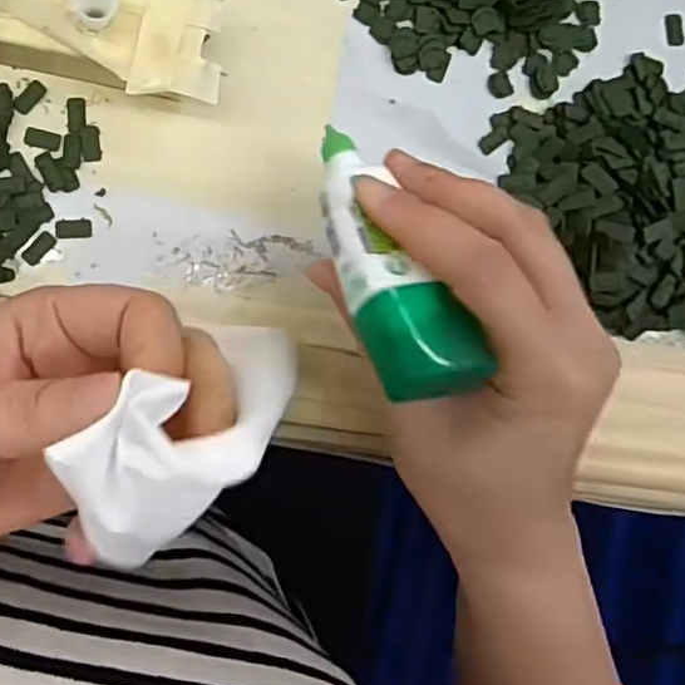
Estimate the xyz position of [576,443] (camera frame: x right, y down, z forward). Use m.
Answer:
(0.067, 0.027, 0.251)

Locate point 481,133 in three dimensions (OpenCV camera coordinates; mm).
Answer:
(56, -91, 314)

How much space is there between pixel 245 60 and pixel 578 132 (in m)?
0.143

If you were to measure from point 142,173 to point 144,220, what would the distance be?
0.062 ft

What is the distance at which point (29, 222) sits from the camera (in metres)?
0.252

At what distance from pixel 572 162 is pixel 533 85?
0.037m

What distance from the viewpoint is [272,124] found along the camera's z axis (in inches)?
11.22

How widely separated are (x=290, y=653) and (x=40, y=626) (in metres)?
0.092

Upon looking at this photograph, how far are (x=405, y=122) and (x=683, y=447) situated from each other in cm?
17.7

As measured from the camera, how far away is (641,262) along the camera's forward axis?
323 millimetres

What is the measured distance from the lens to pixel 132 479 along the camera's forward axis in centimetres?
16.5

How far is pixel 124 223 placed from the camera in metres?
0.266

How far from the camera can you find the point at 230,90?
0.277 m

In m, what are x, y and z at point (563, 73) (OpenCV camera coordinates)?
(0.093, -0.120, 0.325)

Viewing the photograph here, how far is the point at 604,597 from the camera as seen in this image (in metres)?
0.694

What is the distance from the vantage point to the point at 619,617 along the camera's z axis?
68.1cm

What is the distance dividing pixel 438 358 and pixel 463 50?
0.159 meters

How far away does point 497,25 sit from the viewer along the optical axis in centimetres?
30.7

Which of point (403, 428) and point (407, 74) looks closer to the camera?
point (403, 428)
